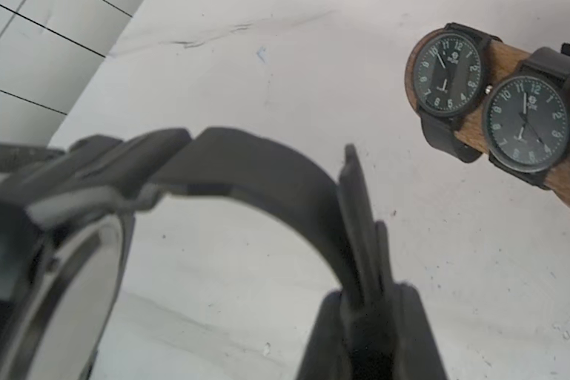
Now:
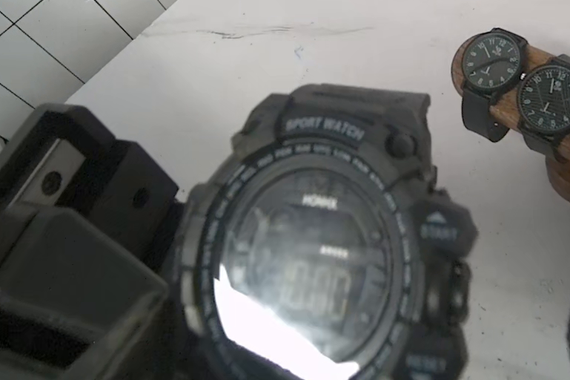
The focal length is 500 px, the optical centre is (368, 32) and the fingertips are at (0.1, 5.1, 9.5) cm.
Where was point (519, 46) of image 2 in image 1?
[481, 47]
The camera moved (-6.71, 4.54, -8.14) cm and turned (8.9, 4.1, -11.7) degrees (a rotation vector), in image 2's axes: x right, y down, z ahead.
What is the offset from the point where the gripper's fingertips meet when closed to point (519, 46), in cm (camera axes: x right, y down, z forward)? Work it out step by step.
Same point in image 1: (481, 47)
Lens distortion: small
Corrected for the turn = (481, 47) rotated by (-8.9, -4.1, 11.7) degrees = (433, 144)
Parallax in y = 144 - 46 = 98 px
Pixels from centre = 144 - 32 = 112 px
Depth = (focal length · move down - pixels from centre · move ahead) / parallax = (500 · 4.54 - 112 · (-8.14)) / 98 = (2270 - (-911.68)) / 98 = 3181.68 / 98 = 32.5 cm
Right of the camera ≈ 9.9 cm
Down from the camera ≈ 0.8 cm
Offset = (right, down, depth) - fingertips = (9.9, 0.8, 32.5) - (0.1, 5.1, 9.5) = (9.8, -4.3, 23.0) cm
Between the fingers? no
